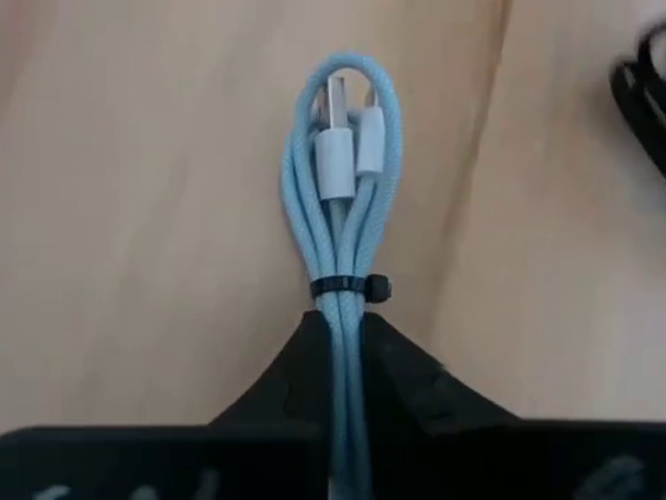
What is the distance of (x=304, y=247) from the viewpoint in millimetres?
101

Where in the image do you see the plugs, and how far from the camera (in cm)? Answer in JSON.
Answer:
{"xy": [346, 139], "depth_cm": 10.2}

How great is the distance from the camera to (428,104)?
0.131 m

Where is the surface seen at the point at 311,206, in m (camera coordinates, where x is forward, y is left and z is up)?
(0.101, 0.005, 0.010)

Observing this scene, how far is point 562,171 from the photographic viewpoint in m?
0.135

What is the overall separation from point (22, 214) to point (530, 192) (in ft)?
0.444

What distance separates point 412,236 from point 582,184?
0.180 feet

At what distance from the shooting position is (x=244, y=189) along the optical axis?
11.5 cm

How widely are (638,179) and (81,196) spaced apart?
157 mm

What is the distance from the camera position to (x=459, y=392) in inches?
2.68

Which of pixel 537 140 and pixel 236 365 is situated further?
pixel 537 140

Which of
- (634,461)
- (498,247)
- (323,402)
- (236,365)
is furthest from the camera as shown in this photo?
(498,247)

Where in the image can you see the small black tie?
(350, 284)

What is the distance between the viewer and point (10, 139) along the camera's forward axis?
107 mm

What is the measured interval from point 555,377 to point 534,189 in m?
0.052

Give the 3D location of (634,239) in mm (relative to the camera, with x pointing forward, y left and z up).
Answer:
(135, -87, 3)

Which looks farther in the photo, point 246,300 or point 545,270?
point 545,270

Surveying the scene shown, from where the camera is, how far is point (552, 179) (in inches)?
5.27

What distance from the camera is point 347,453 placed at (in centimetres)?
8.7
